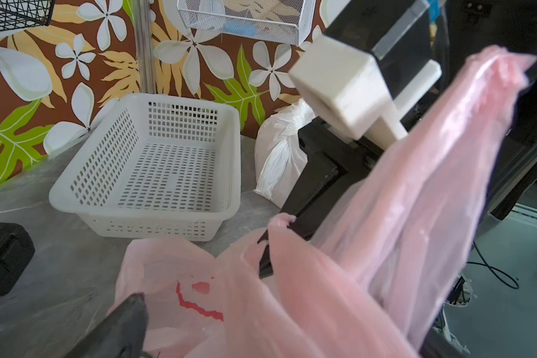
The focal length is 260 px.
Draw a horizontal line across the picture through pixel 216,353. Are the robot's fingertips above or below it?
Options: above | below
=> above
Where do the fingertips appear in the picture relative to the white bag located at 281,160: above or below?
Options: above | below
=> below
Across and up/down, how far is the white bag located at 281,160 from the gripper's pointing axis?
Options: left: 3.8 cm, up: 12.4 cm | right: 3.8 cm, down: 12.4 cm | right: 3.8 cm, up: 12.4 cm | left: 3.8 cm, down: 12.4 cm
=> right: 3.8 cm, down: 12.4 cm
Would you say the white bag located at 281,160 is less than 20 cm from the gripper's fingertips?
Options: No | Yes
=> No
